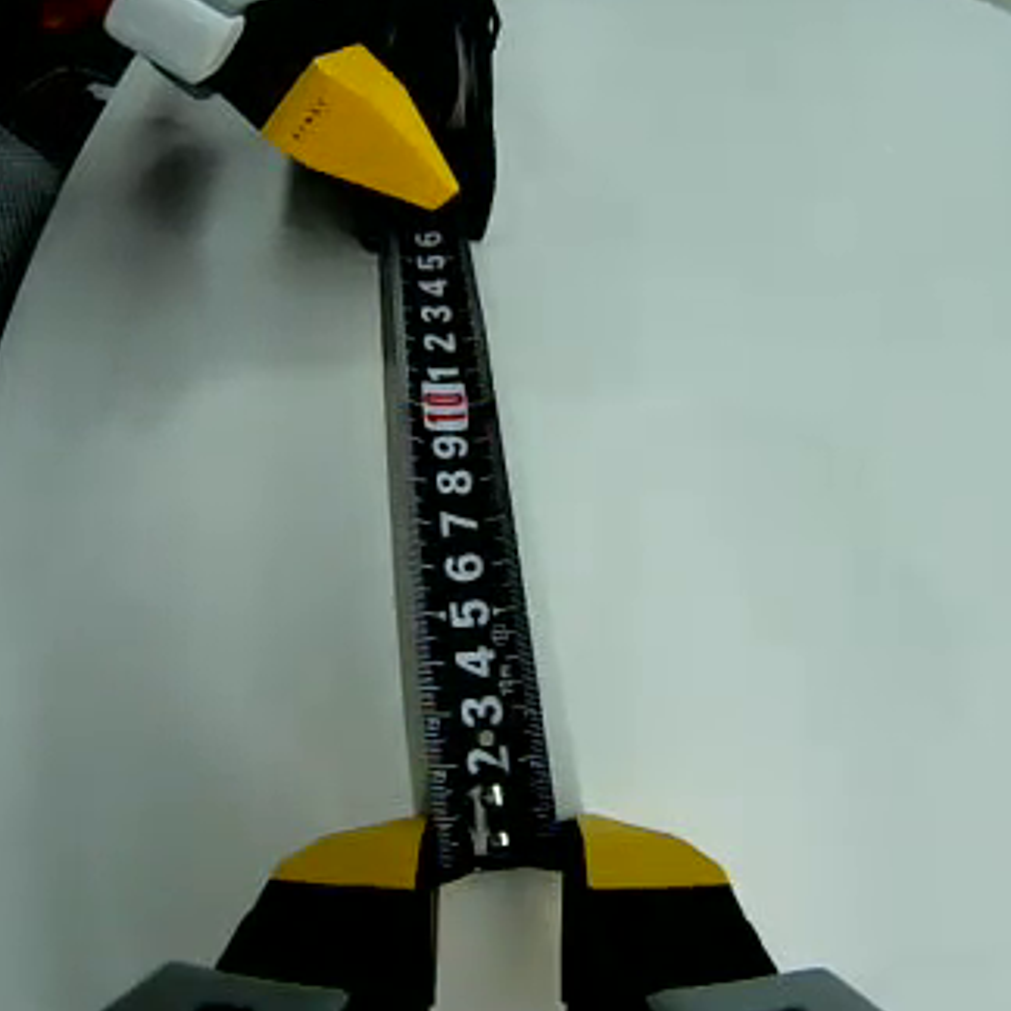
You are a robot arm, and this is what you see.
open gripper how much for the tape measure @ x=488, y=791? No need to be exact. Write numbers in words.
Answer: One inch
what depth is the tape measure @ x=488, y=791 at
No need to be exact. Write numbers in words.
Answer: Four inches
